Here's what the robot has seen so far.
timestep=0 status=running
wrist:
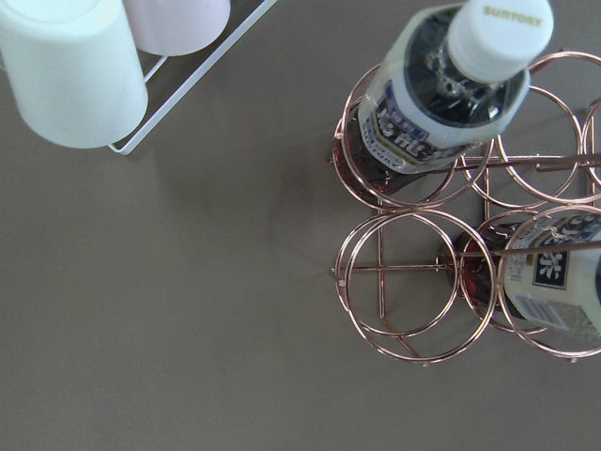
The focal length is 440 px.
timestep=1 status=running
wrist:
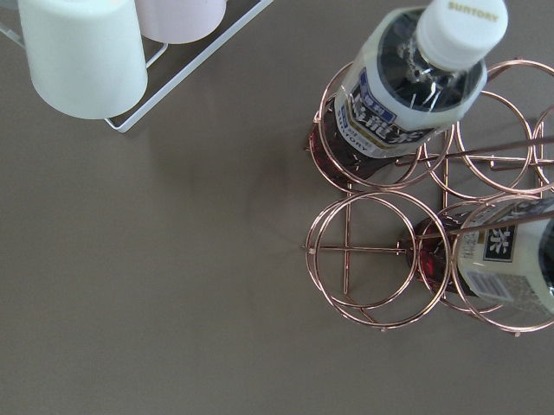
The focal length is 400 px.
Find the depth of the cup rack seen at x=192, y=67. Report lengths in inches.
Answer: 14.0
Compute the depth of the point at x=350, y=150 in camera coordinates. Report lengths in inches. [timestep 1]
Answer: 10.4
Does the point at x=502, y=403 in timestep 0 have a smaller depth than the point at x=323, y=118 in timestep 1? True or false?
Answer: false
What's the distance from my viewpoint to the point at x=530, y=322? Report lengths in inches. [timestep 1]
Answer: 14.3
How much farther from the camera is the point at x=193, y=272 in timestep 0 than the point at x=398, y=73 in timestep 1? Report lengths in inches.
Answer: 6.7
